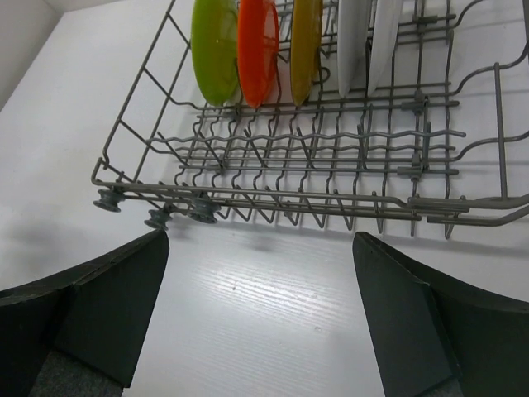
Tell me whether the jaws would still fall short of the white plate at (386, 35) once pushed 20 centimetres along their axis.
yes

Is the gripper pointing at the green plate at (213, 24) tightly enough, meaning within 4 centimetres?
no

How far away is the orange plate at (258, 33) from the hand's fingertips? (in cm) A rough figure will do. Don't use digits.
twenty-eight centimetres

